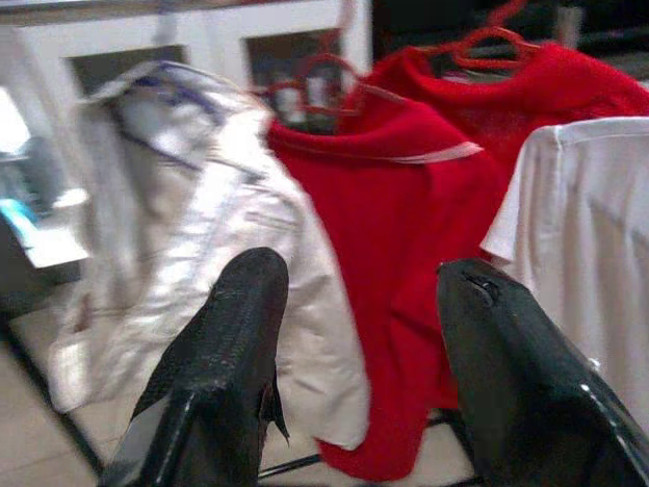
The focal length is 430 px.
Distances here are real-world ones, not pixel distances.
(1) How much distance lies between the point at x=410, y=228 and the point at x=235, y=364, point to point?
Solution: around 363 mm
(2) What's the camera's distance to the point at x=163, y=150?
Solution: around 352 mm
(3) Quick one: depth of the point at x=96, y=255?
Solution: around 339 mm
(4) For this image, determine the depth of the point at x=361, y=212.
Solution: around 424 mm
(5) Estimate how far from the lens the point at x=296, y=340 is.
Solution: around 412 mm
